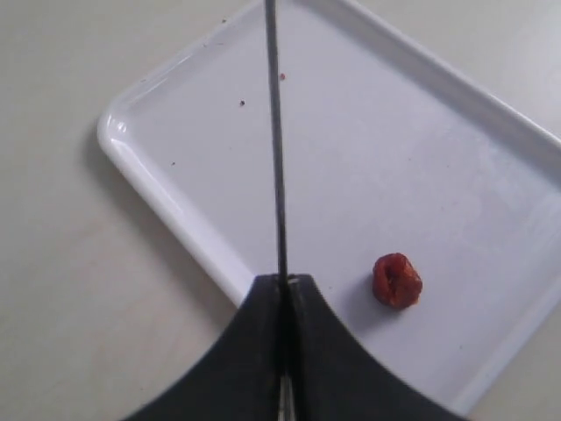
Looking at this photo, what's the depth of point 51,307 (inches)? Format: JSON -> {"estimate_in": 9}
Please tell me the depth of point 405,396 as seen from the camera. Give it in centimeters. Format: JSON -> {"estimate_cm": 6}
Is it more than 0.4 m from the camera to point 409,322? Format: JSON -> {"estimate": false}
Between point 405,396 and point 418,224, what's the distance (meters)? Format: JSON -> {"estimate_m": 0.19}
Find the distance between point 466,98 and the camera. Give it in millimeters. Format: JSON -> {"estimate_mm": 268}
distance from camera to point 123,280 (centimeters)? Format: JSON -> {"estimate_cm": 24}
